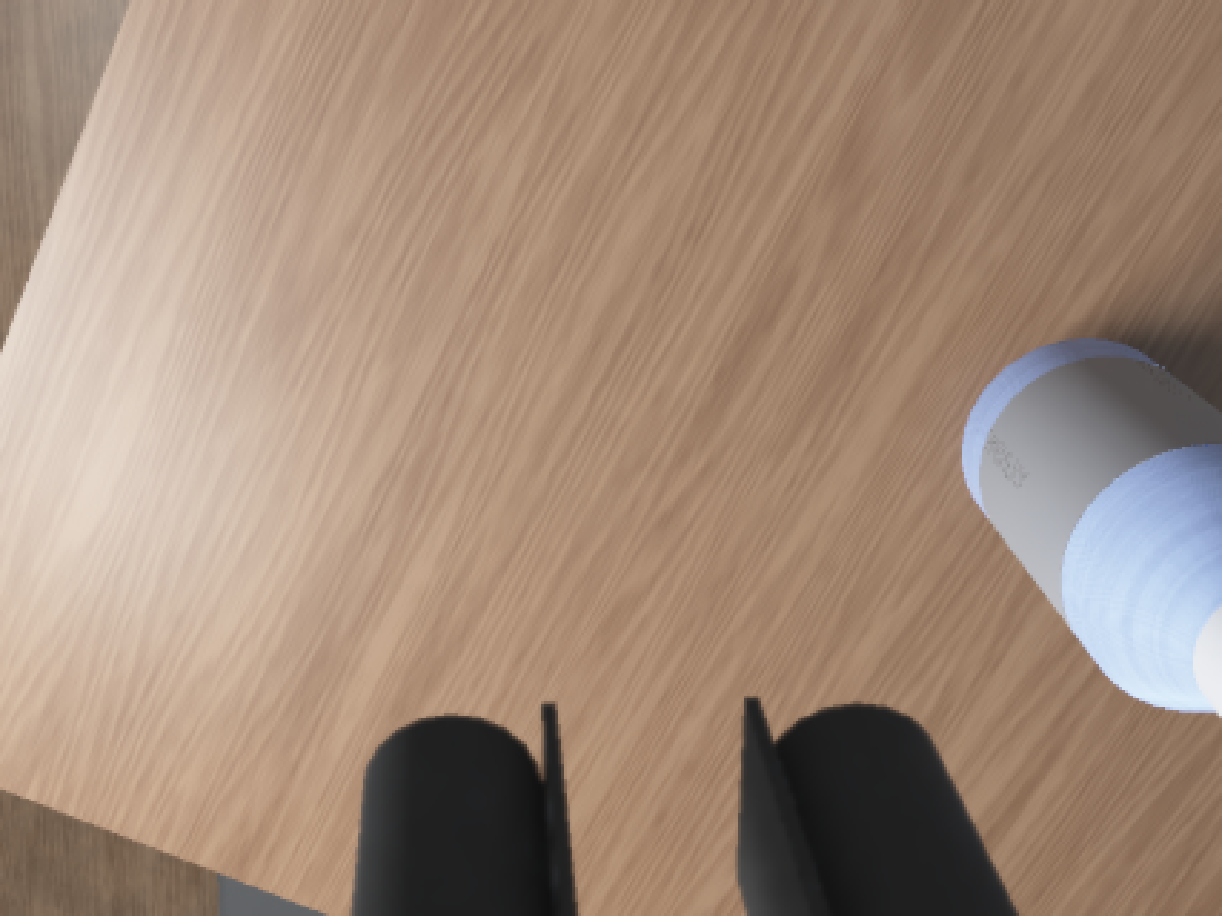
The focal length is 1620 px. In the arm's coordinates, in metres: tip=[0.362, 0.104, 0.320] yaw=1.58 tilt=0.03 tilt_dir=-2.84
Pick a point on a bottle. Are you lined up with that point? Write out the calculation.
Bottle: pixel (1174, 545)
Going straight down, the gripper lands at: (524, 102)
Error right in the picture ≈ 0.119 m
Error up in the picture ≈ -0.071 m
Picture right, in the arm's axes = (cos(yaw), sin(yaw)) = (cos(1.58), sin(1.58)) = (-0.009, 1.000)
Picture up, in the arm's axes = (-sin(yaw), cos(yaw)) = (-1.000, -0.009)
Move = error right * picture right + error up * picture up = 0.119 * (-0.009, 1.000) + (-0.071) * (-1.000, -0.009) = (0.070, 0.120) m
Goal = tip + move = (0.362, 0.104) + (0.070, 0.120) = (0.432, 0.224) m
Distance to move = sqrt(0.070^2 + 0.120^2) = 0.139 m
Lined up (within 0.02 m)? 0.139 >= 0.02, so no
